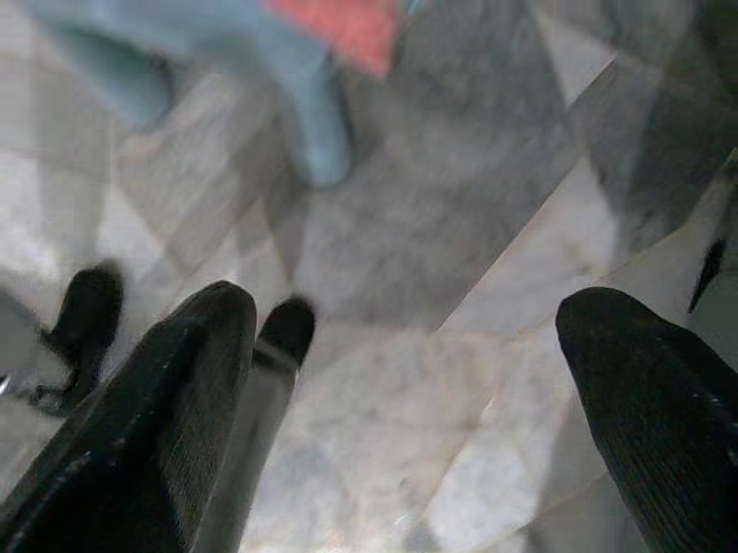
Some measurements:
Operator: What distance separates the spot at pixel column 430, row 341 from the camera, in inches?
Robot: Close to 25.8 inches.
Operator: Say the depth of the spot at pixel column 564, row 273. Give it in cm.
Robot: 67.5 centimeters or so.
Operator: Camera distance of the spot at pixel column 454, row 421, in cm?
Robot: That's 65.4 centimeters.
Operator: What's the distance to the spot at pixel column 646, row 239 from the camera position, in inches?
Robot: About 27.2 inches from the camera.
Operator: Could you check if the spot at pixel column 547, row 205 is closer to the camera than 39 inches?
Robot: Yep.
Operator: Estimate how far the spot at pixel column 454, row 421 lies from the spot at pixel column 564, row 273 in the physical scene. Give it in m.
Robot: Estimated: 0.265 meters.
